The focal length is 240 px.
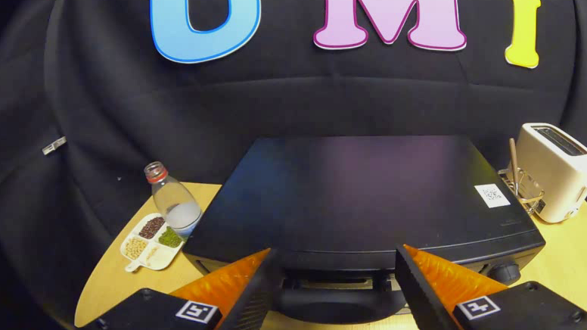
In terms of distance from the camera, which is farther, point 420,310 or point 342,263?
point 342,263

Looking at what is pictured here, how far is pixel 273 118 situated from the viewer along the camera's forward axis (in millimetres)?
554

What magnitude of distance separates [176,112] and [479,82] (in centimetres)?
77.8

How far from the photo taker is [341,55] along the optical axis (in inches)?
17.79

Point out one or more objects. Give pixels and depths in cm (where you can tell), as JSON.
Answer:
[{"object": "white divided dish", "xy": [151, 245], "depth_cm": 40.3}, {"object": "wire rack", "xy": [521, 184]}, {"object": "round wooden table", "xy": [576, 261]}, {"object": "control knob", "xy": [506, 271]}, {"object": "black toaster oven", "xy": [349, 193], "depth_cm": 23.2}, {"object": "white pop-up toaster", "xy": [557, 179]}]

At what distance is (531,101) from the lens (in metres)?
0.423

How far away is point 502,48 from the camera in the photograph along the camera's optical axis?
364mm

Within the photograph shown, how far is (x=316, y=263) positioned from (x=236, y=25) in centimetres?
51.8

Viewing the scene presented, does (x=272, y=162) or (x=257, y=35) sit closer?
(x=272, y=162)

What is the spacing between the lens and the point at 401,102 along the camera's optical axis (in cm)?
49.5

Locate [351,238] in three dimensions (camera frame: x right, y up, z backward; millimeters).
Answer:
(43, -68, -181)

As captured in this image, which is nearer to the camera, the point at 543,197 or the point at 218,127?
the point at 543,197

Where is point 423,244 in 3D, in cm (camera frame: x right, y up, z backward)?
(9.5, -7.4, -15.9)

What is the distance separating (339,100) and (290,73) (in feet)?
0.419

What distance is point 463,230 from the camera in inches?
6.22

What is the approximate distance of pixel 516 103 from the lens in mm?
438

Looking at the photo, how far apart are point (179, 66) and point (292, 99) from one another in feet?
0.994

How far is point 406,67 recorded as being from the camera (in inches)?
17.58
